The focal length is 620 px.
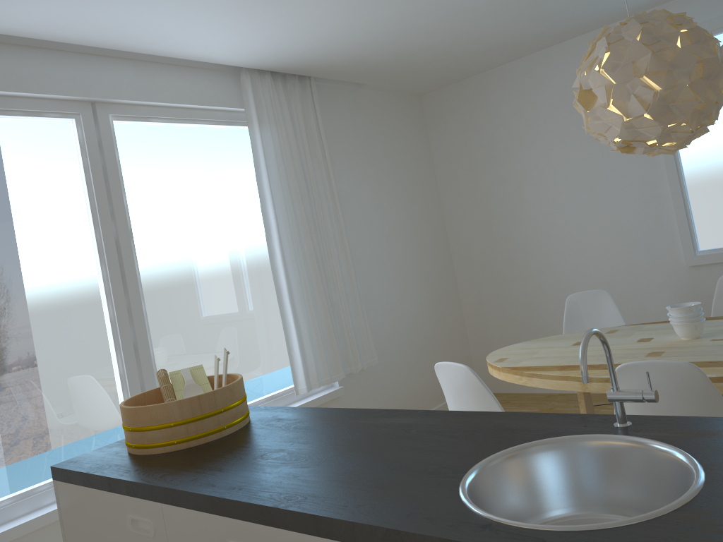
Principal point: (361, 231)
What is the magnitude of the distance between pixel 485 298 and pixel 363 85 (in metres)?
2.09

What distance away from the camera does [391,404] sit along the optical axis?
4634mm

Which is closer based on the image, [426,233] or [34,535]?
[34,535]

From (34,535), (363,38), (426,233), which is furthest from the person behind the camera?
(426,233)

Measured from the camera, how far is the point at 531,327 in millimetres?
5150

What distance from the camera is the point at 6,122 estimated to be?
301 centimetres

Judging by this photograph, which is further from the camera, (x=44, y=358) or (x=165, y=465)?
(x=44, y=358)

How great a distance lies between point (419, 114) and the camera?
5560 mm

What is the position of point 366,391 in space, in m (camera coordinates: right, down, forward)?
(0.04, 1.14, 4.45)

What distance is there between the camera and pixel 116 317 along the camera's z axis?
3226 millimetres

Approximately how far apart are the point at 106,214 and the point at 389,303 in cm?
228

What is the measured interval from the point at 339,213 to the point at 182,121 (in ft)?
4.15

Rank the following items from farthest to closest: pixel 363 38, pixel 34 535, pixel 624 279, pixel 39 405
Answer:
pixel 624 279 → pixel 363 38 → pixel 39 405 → pixel 34 535

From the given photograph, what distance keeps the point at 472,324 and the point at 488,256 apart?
633 mm

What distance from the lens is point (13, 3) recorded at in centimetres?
261

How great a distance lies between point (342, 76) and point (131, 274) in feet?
7.02

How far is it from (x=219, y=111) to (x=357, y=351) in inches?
71.9

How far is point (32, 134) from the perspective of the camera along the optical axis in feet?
10.1

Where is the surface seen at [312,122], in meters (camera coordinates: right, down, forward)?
(-0.35, -0.77, 4.42)

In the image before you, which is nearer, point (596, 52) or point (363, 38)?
point (596, 52)

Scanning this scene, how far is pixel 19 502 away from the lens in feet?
9.03

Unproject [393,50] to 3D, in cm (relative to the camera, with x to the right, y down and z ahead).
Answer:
(22, -121, 419)

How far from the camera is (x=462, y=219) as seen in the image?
18.0ft
